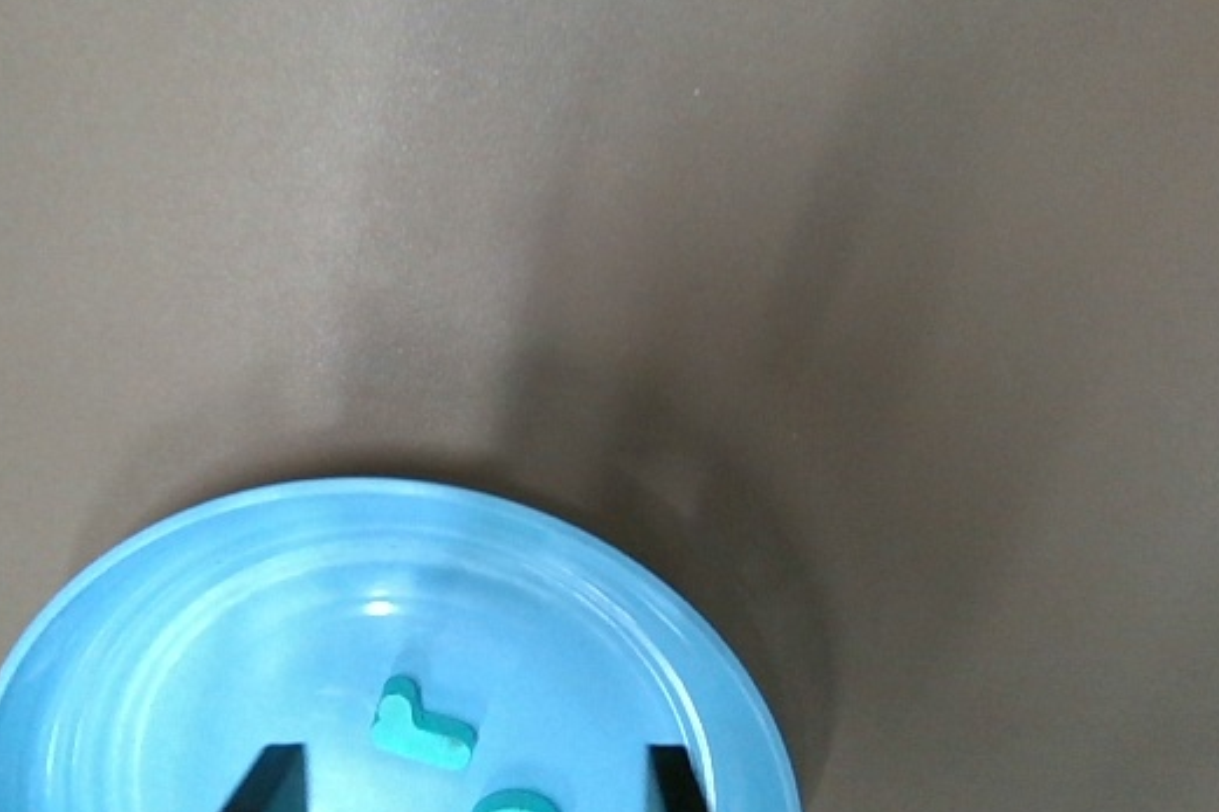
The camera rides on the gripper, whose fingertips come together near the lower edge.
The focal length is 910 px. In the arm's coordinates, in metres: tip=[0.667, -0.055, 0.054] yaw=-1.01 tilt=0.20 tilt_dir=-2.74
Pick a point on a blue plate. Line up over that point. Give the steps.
Blue plate: pixel (473, 668)
Where the gripper would land: (494, 645)
Offset right in the picture ~ -0.005 m
Offset up in the picture ~ -0.006 m
Picture right, in the arm's axes = (cos(yaw), sin(yaw)) = (cos(-1.01), sin(-1.01)) = (0.532, -0.847)
Picture up, in the arm's axes = (-sin(yaw), cos(yaw)) = (0.847, 0.532)
Move = offset right * picture right + offset up * picture up = -0.005 * (0.532, -0.847) + (-0.006) * (0.847, 0.532) = (-0.008, 0.001) m
Target = tip + move = (0.667, -0.055) + (-0.008, 0.001) = (0.659, -0.054) m
Distance to move = sqrt((-0.008)**2 + 0.001**2) = 0.008 m
Lined up to begin with (within 0.02 m)? 0.008 < 0.02, so yes
